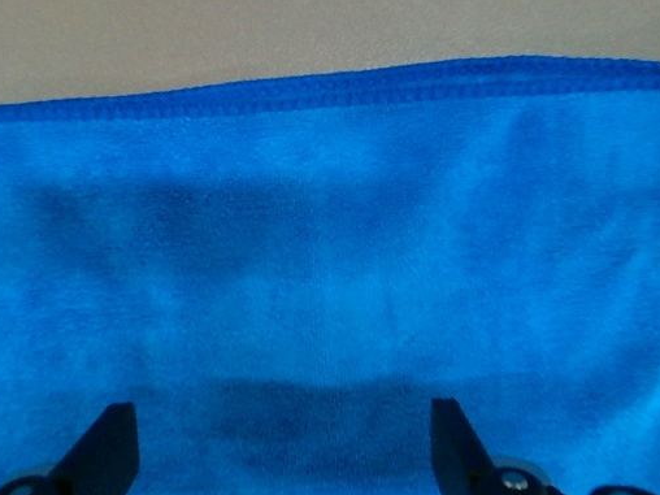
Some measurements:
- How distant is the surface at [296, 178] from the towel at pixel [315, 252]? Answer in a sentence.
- A straight line from the towel at pixel [315, 252] to the surface at [296, 178] would be 1.0 inches long.
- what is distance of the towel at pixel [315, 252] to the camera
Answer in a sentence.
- Looking through the camera, the towel at pixel [315, 252] is about 6.5 inches away.
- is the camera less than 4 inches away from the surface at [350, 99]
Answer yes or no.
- No
